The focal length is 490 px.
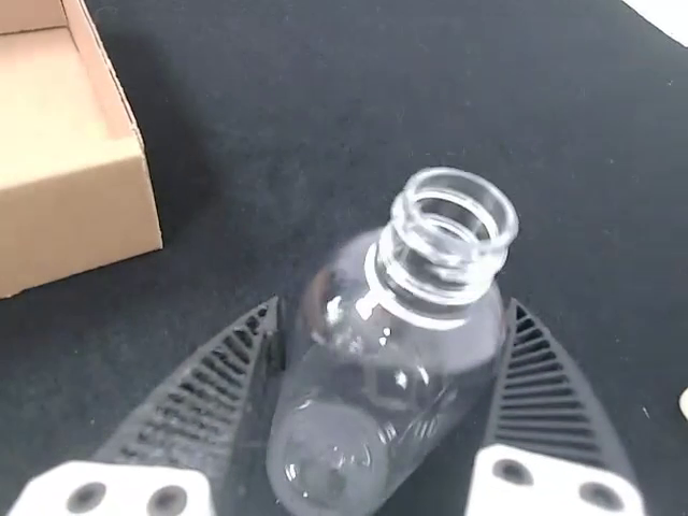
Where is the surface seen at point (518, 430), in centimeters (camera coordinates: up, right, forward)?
(-3.2, 3.3, 8.9)

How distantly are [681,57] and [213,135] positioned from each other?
30.2 centimetres

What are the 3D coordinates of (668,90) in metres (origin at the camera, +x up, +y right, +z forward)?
(0.096, 0.196, 0.290)

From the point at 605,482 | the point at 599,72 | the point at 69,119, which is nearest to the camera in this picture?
the point at 605,482

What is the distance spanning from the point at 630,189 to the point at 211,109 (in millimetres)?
206

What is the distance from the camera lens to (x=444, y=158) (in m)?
0.234

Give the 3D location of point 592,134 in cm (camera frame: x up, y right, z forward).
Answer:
(6.2, 13.4, 25.8)

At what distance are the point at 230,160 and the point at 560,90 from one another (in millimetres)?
189

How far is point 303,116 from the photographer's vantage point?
0.235 metres

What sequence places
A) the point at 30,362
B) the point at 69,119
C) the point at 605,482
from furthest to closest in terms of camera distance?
the point at 69,119, the point at 30,362, the point at 605,482

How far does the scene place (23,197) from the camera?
13.5 centimetres

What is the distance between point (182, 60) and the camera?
244 mm

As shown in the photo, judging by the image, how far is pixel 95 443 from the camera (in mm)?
149

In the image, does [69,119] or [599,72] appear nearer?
[69,119]

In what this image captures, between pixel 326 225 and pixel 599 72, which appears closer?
pixel 326 225

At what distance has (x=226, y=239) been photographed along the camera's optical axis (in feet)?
0.632

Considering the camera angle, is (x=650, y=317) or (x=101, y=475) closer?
(x=101, y=475)

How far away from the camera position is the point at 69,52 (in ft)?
0.762

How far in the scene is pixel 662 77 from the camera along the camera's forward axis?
0.971 feet

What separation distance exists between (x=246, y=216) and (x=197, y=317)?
0.048m

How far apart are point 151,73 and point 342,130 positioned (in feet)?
0.316

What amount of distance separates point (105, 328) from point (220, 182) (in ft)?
0.245

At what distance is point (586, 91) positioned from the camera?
0.278m
